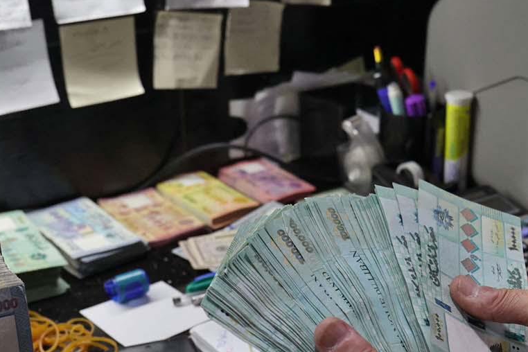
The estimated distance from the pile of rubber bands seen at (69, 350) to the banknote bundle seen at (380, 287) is 28.0 cm.
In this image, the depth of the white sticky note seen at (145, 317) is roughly 97.4 cm.
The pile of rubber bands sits 92.8 cm from the camera.
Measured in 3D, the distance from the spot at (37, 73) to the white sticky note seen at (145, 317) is 27.4 cm.
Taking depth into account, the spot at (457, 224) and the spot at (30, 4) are 47.2 cm apart.
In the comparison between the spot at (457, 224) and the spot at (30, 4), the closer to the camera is the spot at (457, 224).
